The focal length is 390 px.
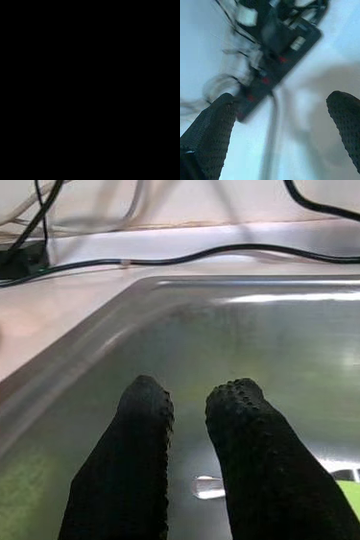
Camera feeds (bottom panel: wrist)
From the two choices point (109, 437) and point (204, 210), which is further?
point (204, 210)

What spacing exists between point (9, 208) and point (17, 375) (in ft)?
1.054

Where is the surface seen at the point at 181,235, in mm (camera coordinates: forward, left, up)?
(416, -2, 135)

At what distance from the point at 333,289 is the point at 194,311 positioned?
0.110 meters

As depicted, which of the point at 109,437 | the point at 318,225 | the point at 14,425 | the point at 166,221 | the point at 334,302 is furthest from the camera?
the point at 166,221

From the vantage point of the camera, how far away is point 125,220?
1.422ft

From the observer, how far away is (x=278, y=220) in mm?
390

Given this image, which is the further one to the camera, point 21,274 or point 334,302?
point 21,274

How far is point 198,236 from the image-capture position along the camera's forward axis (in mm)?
411

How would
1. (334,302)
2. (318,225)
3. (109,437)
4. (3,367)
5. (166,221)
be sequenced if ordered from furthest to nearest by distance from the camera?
(166,221), (318,225), (334,302), (3,367), (109,437)

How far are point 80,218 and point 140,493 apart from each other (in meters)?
0.442

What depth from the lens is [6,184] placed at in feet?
1.443

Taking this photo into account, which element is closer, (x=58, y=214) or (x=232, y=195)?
(x=232, y=195)

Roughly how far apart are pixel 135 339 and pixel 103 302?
73 millimetres

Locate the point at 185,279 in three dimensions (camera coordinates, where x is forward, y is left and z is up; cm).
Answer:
(35.2, -0.5, 7.4)

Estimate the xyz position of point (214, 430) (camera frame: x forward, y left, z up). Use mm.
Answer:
(99, -9, -18)

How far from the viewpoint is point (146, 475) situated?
0.067 m

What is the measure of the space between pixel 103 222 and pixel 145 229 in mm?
52

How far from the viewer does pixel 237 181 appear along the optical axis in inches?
15.10

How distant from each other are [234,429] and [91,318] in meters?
0.229

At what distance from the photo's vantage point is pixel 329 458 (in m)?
0.348

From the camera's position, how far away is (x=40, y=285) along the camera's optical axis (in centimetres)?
40.0

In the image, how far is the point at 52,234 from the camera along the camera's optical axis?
18.19 inches
